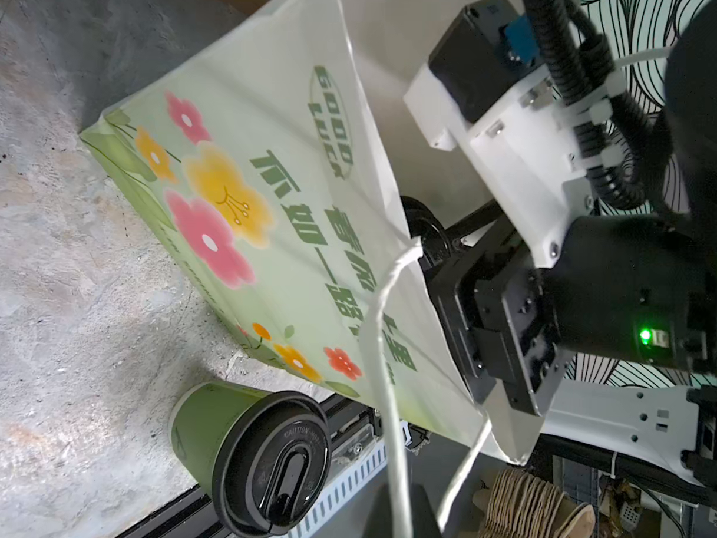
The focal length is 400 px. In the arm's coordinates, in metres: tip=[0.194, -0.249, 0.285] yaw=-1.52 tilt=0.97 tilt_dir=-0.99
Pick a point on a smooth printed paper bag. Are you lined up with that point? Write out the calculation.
Smooth printed paper bag: at (291, 110)
Spot straight below the gripper: (76, 341)
Offset right in the image ≈ 0.011 m
Offset up in the image ≈ 0.099 m
Image right, in the arm's axes = (cos(yaw), sin(yaw)) = (cos(-1.52), sin(-1.52)) = (0.051, -0.999)
Image up, in the arm's axes = (-sin(yaw), cos(yaw)) = (0.999, 0.051)
Move = offset right × image right + offset up × image up = 0.011 × (0.051, -0.999) + 0.099 × (0.999, 0.051) = (0.099, -0.006) m
Target = tip + move = (0.194, -0.249) + (0.099, -0.006) = (0.293, -0.255) m
Distance to move = √(0.099² + (-0.006)²) = 0.099 m
Lined up (within 0.02 m)? 0.099 ≥ 0.02, so no
